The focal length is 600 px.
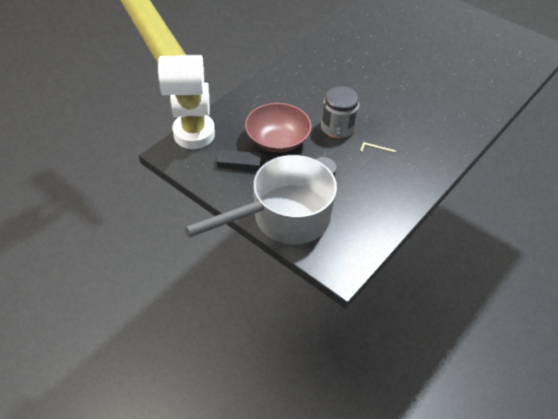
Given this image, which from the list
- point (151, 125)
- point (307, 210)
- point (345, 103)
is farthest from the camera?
point (151, 125)

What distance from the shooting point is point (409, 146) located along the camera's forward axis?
4.767ft

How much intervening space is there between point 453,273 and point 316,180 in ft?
3.89

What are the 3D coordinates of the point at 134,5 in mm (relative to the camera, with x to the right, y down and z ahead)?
(-318, -447, 1317)

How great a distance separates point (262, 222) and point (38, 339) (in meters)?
1.22

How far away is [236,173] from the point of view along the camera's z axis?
4.530 ft

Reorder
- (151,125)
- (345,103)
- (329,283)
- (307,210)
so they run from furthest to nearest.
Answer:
(151,125) → (345,103) → (307,210) → (329,283)

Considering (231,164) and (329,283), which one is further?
(231,164)

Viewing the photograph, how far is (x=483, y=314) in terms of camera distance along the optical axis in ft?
7.19

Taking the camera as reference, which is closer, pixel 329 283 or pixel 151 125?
pixel 329 283

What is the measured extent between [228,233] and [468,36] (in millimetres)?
1158

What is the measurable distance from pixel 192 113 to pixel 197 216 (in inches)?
44.23

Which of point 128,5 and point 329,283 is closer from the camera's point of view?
point 329,283

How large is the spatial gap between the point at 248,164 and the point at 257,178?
0.12 meters

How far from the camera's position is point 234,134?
1.46m

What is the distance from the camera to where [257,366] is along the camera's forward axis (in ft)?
6.68

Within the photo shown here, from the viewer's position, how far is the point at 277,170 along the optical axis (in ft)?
4.29

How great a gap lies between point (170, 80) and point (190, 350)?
118.4 cm

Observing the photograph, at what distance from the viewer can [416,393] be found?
1991mm

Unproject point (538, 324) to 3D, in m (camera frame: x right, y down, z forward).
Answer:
(0.934, 0.414, 2.171)

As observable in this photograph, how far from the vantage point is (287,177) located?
133.4 centimetres

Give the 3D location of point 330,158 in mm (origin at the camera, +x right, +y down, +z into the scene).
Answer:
(122, -121, 1420)

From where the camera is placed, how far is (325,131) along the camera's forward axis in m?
1.46
